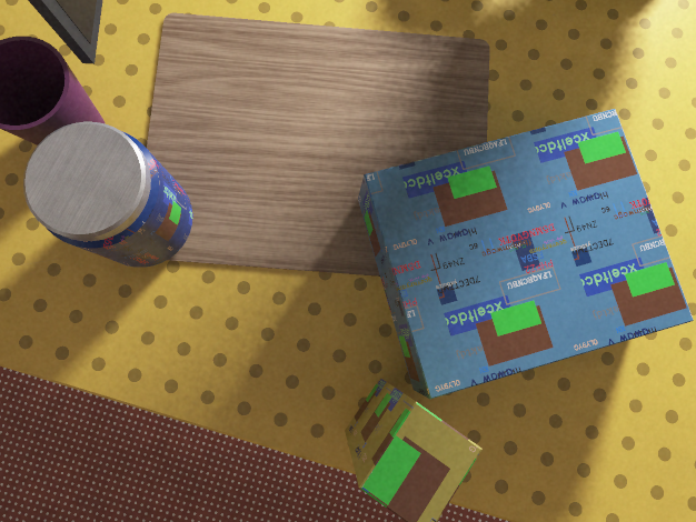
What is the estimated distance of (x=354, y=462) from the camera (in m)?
0.340

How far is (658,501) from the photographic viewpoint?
1.537 ft

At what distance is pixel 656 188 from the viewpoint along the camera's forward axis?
501 millimetres

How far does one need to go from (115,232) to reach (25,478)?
3.615 feet

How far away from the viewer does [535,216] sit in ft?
1.354

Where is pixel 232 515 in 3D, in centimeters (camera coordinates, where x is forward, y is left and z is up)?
(123.4, 23.0, -51.0)

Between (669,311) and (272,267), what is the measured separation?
285 millimetres

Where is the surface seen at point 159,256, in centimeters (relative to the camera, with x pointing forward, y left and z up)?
(44.5, 13.9, 0.4)

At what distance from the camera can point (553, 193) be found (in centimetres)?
41.5

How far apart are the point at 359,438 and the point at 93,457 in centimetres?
104.5

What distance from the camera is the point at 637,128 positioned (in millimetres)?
507

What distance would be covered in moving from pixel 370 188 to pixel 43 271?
0.872ft

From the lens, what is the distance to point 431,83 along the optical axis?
50.2cm

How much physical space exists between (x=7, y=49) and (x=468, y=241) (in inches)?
13.21

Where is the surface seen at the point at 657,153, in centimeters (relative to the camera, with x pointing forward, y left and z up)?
(50.5, -26.0, 9.0)

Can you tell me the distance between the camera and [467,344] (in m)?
0.400

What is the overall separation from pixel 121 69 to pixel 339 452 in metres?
0.355

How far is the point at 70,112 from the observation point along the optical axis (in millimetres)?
406
